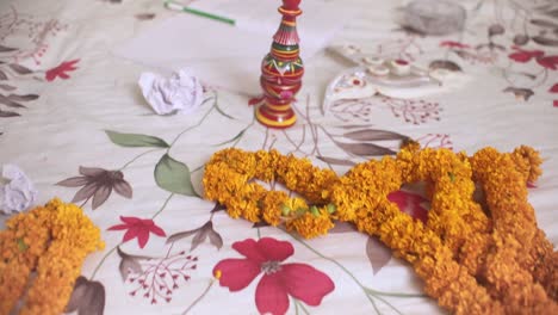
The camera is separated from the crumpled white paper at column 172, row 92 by 38.9 in.
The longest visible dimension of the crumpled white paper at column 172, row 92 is 3.1 in.
